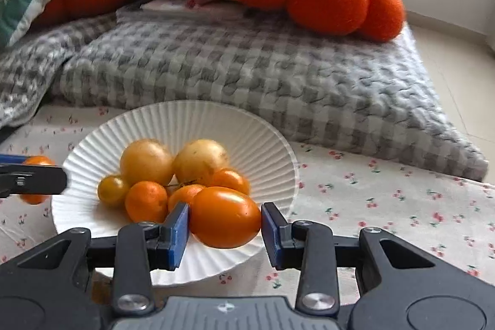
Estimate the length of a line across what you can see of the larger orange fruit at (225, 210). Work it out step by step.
Actual size: about 2.7 cm
Opposite edges: (225, 188), (225, 248)
Size in pixels = 248 - 188 = 60 px
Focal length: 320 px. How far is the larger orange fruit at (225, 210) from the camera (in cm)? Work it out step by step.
Distance = focal length * actual size / size in pixels = 320 * 2.7 / 60 = 14.4 cm
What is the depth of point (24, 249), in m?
0.242
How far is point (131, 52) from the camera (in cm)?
40.5
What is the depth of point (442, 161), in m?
0.290
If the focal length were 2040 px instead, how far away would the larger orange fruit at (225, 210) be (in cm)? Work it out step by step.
Distance = focal length * actual size / size in pixels = 2040 * 2.7 / 60 = 91.8 cm
